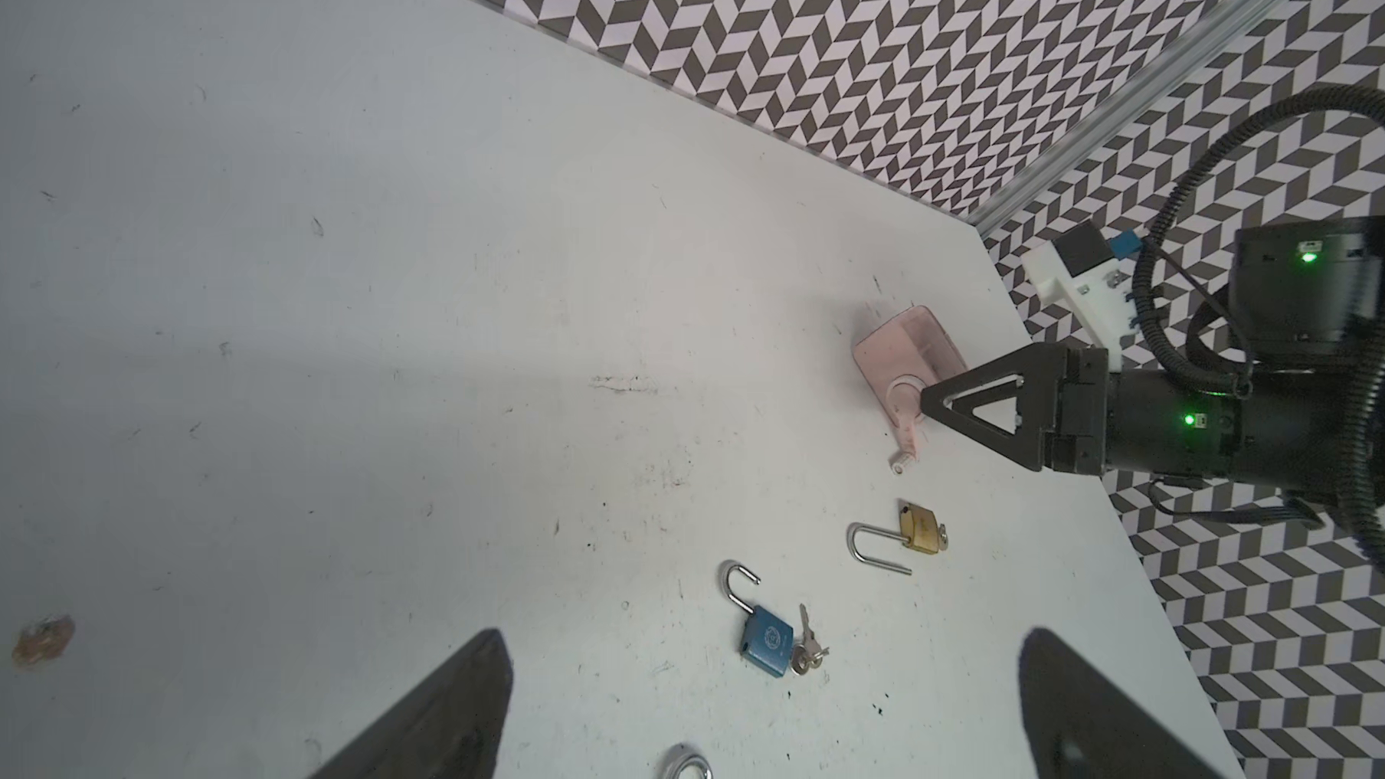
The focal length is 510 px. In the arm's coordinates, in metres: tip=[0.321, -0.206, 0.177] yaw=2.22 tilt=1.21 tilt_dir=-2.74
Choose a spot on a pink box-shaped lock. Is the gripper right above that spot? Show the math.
Pink box-shaped lock: pixel (909, 352)
Going straight down, the gripper lands at: (521, 737)
Offset right in the image ≈ 0.217 m
Offset up in the image ≈ 0.240 m
Image right, in the arm's axes = (cos(yaw), sin(yaw)) = (cos(2.22), sin(2.22)) = (-0.605, 0.797)
Image up, in the arm's axes = (-sin(yaw), cos(yaw)) = (-0.797, -0.605)
Move = offset right * image right + offset up * image up = 0.217 * (-0.605, 0.797) + 0.240 * (-0.797, -0.605) = (-0.323, 0.028) m
New position = tip + move = (0.321, -0.206) + (-0.323, 0.028) = (-0.002, -0.178) m
Distance to move = sqrt((-0.323)^2 + 0.028^2) = 0.324 m
Lined up (within 0.02 m)? 0.324 >= 0.02, so no
